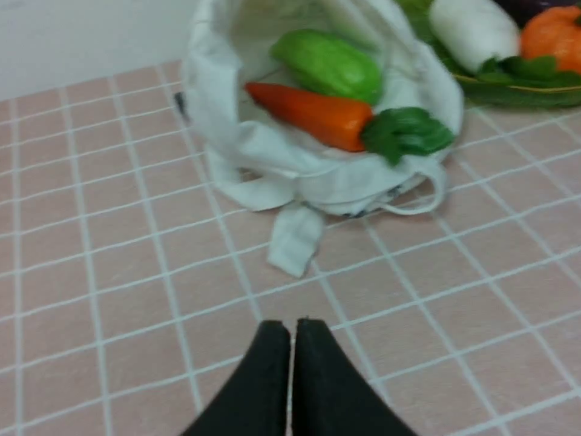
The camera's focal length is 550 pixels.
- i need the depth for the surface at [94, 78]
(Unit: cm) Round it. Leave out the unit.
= 54
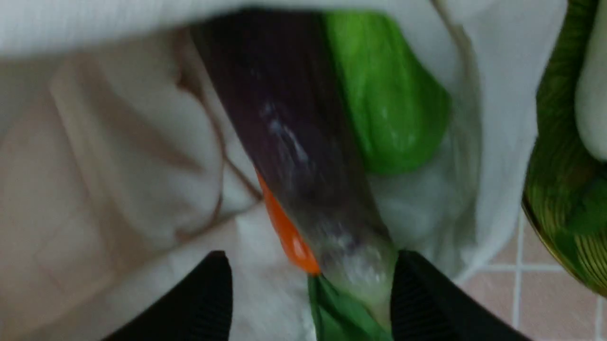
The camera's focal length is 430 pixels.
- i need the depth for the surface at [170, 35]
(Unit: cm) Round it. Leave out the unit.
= 18
